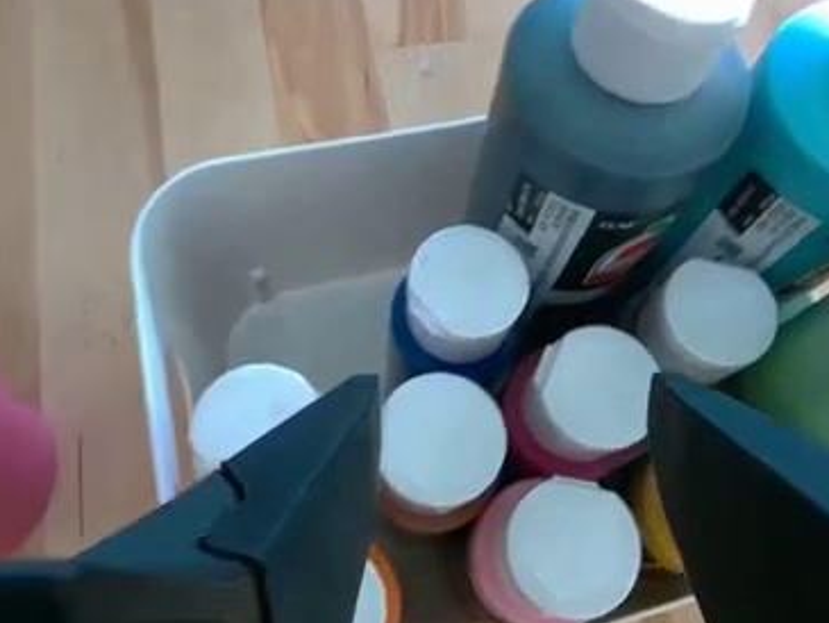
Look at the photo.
With the camera unmoved, the horizontal direction the dark teal bottle must move in to be centred is left.
Gripper direction (vertical, image) to get away from the dark teal bottle: down.
